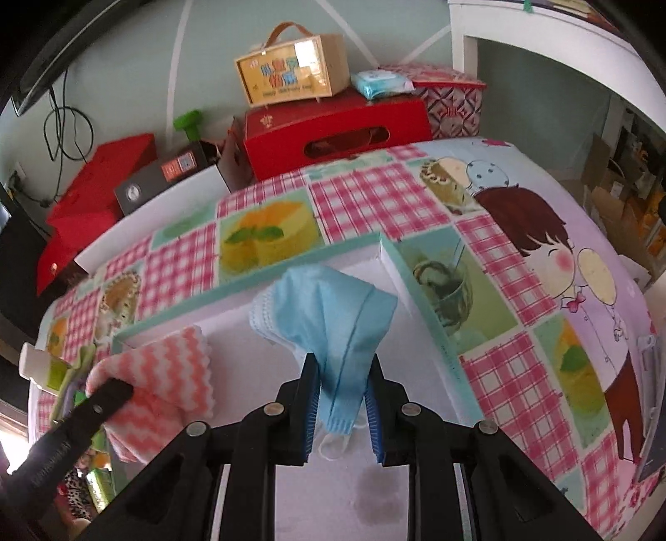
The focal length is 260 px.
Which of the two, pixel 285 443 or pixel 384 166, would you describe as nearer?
pixel 285 443

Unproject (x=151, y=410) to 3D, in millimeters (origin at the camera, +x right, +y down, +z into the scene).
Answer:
(-127, 80, 127)

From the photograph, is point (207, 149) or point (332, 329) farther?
point (207, 149)

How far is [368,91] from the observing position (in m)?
0.356

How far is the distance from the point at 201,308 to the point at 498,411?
25.1 cm

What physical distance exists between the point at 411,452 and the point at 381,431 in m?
0.013

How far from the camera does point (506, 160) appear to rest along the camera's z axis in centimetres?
26.8

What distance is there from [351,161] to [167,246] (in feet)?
0.903

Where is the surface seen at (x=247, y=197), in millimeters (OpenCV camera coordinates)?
(-116, -124, 302)

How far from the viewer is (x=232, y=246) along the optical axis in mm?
261

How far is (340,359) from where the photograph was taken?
10.3cm

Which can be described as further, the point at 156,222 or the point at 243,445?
the point at 156,222

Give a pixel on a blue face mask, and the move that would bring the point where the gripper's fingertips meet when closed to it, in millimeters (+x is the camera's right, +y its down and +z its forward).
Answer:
(333, 316), offset (-3, -27, -20)

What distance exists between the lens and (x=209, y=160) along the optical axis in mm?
330

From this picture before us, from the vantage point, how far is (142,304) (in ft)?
0.809

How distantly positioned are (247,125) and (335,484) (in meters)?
0.537

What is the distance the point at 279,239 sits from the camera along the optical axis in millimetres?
253

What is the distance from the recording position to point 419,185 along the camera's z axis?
26.3cm
